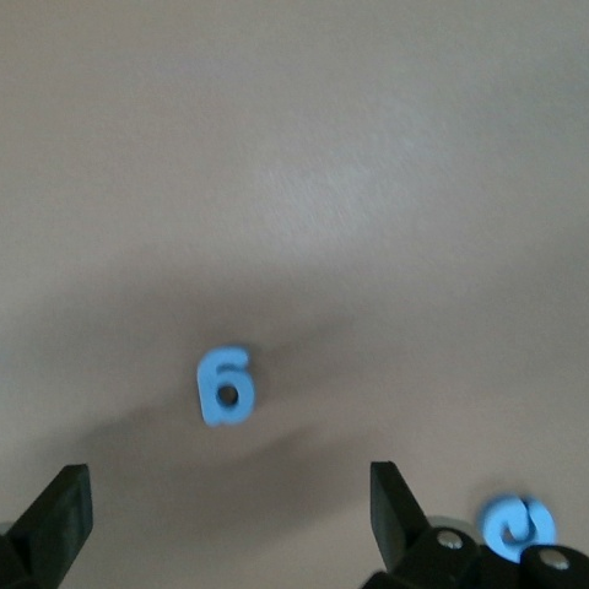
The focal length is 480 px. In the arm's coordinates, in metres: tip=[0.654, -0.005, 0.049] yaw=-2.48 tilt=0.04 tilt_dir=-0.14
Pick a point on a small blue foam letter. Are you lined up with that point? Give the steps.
Small blue foam letter: pixel (223, 367)
Where the gripper would land: (240, 423)
Offset right in the image ≈ -0.006 m
Offset up in the image ≈ 0.026 m
Image right, in the arm's axes = (cos(yaw), sin(yaw)) = (cos(-2.48), sin(-2.48)) = (-0.789, -0.614)
Image up, in the arm's axes = (-sin(yaw), cos(yaw)) = (0.614, -0.789)
Move = offset right * image right + offset up * image up = -0.006 * (-0.789, -0.614) + 0.026 * (0.614, -0.789) = (0.021, -0.017) m
Target = tip + move = (0.654, -0.005) + (0.021, -0.017) = (0.675, -0.022) m
Distance to move = sqrt(0.021^2 + (-0.017)^2) = 0.027 m
Lined up (within 0.02 m)? 0.027 >= 0.02, so no
